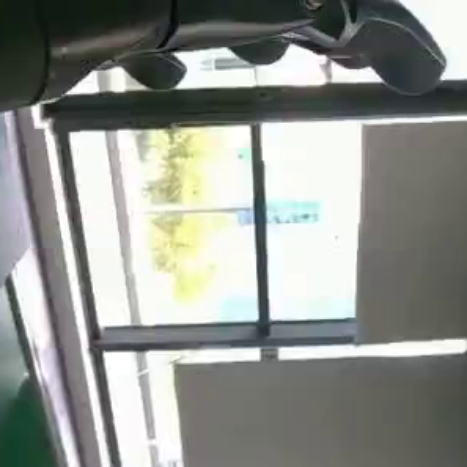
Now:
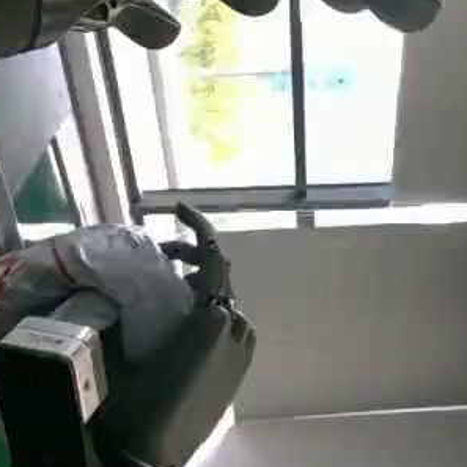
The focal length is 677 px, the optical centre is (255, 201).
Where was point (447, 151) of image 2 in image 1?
[412, 283]
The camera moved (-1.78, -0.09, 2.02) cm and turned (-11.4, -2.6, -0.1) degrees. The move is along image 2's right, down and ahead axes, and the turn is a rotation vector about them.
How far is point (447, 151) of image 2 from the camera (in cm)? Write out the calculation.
Match in image 1: (412, 283)
Lens distortion: small
With the camera's turn undone = (412, 283) rotated by (11.4, 2.6, 0.1) degrees = (444, 148)
Parallax in x = 444 - 447 = -3 px, too small to triangulate
Depth ~ 212.0 cm
